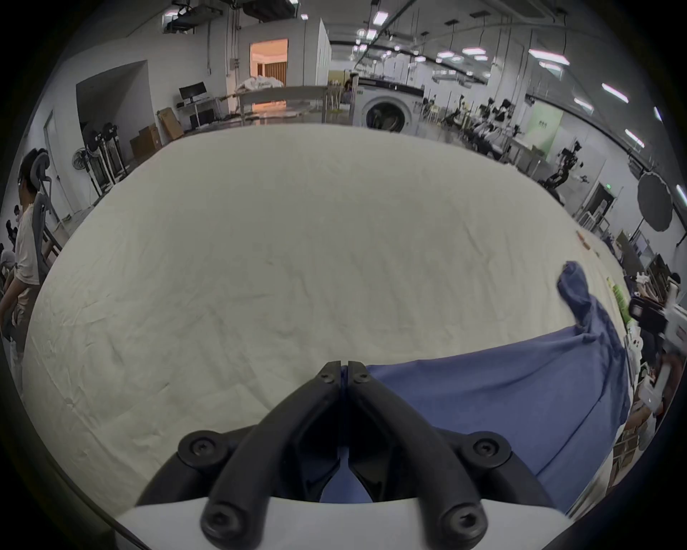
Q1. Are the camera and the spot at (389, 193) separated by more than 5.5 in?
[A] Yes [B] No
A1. [A] Yes

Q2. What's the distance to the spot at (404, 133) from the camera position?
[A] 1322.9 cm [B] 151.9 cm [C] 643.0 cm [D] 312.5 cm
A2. [B] 151.9 cm

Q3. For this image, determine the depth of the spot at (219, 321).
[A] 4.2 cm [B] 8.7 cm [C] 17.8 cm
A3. [C] 17.8 cm

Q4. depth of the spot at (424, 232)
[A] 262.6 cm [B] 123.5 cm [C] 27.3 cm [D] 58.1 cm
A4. [C] 27.3 cm

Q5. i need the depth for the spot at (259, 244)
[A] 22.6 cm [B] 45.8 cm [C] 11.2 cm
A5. [A] 22.6 cm

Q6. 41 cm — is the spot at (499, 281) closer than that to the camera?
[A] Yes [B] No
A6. [A] Yes

